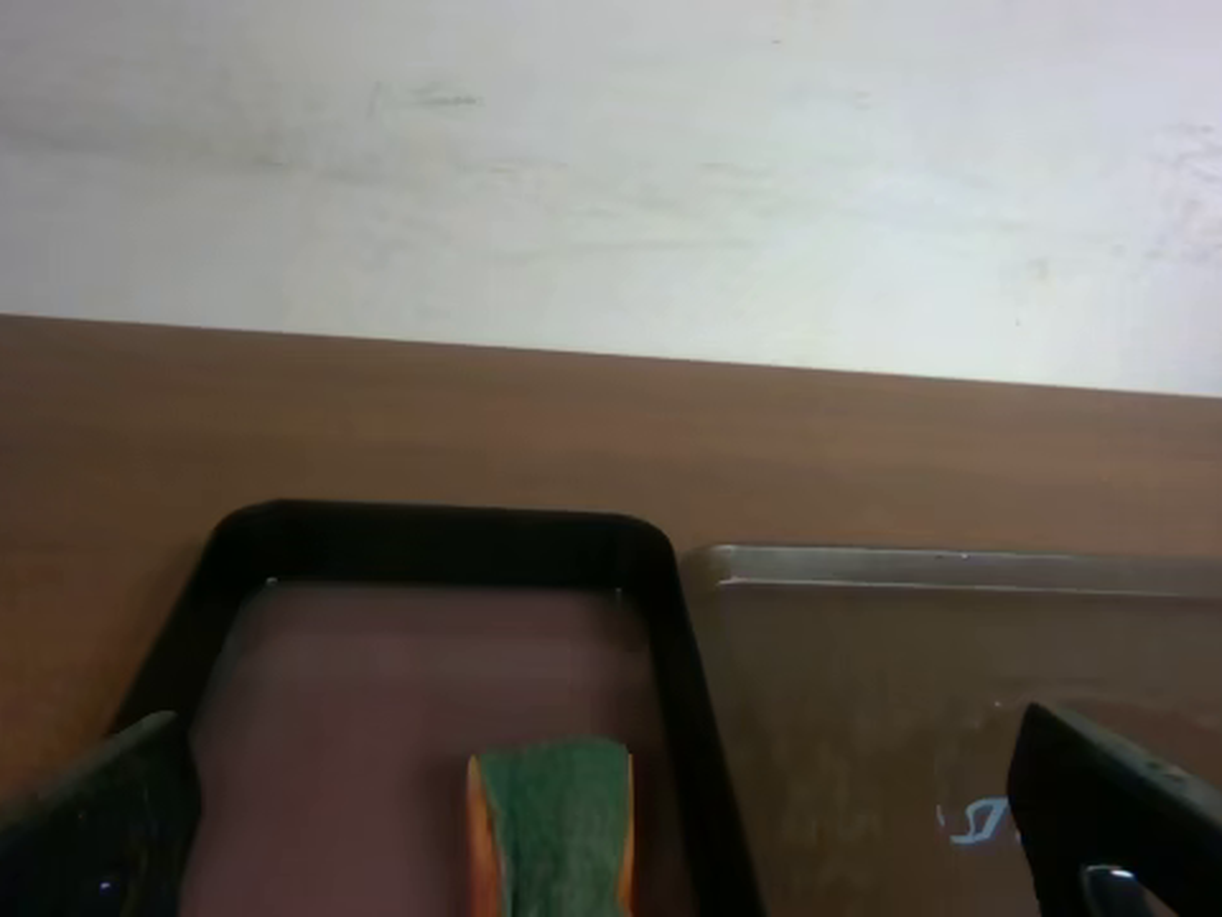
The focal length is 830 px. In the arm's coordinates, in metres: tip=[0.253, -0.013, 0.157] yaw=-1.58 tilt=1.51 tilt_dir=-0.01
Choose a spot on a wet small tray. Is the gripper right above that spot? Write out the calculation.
Wet small tray: at (882, 653)
Where the gripper would land: below the picture
Gap right in the picture ≈ 0.142 m
Gap up in the picture ≈ 0.213 m
Picture right, in the arm's axes = (cos(yaw), sin(yaw)) = (cos(-1.58), sin(-1.58)) = (-0.009, -1.000)
Picture up, in the arm's axes = (-sin(yaw), cos(yaw)) = (1.000, -0.009)
Move = gap right × picture right + gap up × picture up = 0.142 × (-0.009, -1.000) + 0.213 × (1.000, -0.009) = (0.212, -0.144) m
Goal = tip + move = (0.253, -0.013) + (0.212, -0.144) = (0.465, -0.157) m
Length of the move = √(0.212² + (-0.144)²) = 0.256 m
Lined up (within 0.02 m)? 0.256 ≥ 0.02, so no
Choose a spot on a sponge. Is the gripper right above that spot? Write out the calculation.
Sponge: at (548, 790)
Where the gripper would land: below the picture
Gap right in the picture ≈ -0.002 m
Gap up in the picture ≈ 0.104 m
Picture right, in the arm's axes = (cos(yaw), sin(yaw)) = (cos(-1.58), sin(-1.58)) = (-0.009, -1.000)
Picture up, in the arm's axes = (-sin(yaw), cos(yaw)) = (1.000, -0.009)
Move = gap right × picture right + gap up × picture up = -0.002 × (-0.009, -1.000) + 0.104 × (1.000, -0.009) = (0.104, 0.001) m
Goal = tip + move = (0.253, -0.013) + (0.104, 0.001) = (0.357, -0.012) m
Length of the move = √(0.104² + 0.001²) = 0.104 m
Lined up (within 0.02 m)? 0.104 ≥ 0.02, so no
